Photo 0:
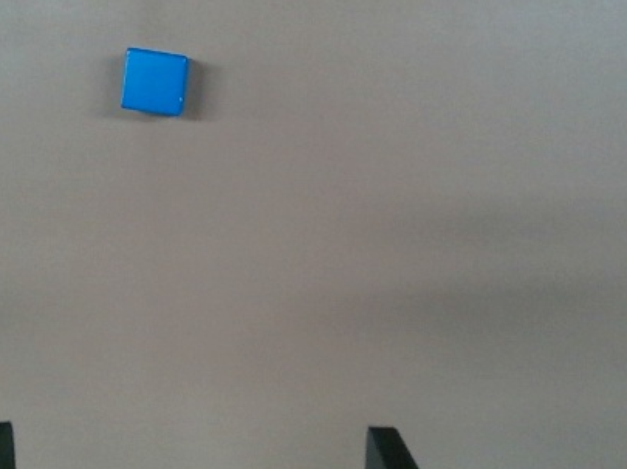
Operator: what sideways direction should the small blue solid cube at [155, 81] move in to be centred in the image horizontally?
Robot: right
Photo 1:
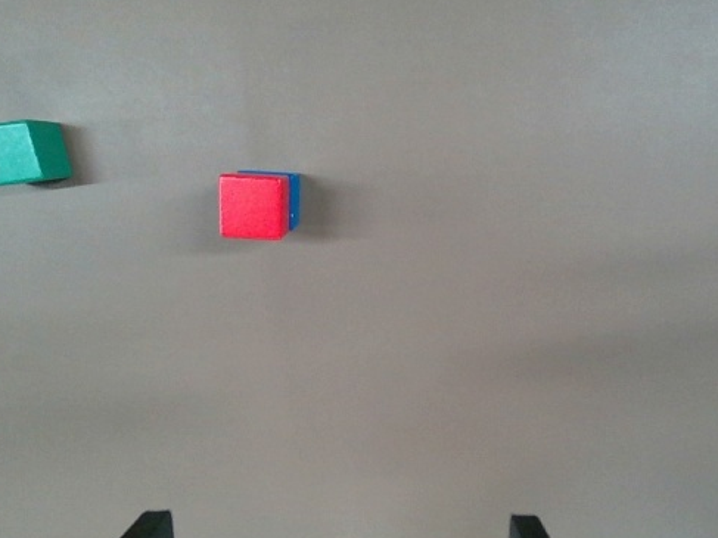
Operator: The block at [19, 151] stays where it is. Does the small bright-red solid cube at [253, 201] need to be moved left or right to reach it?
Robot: left
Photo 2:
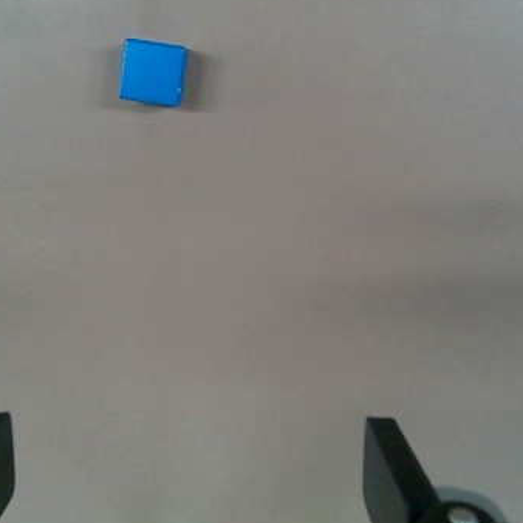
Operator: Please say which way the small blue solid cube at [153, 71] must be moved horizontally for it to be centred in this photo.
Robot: right
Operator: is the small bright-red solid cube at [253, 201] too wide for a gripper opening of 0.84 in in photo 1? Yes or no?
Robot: yes
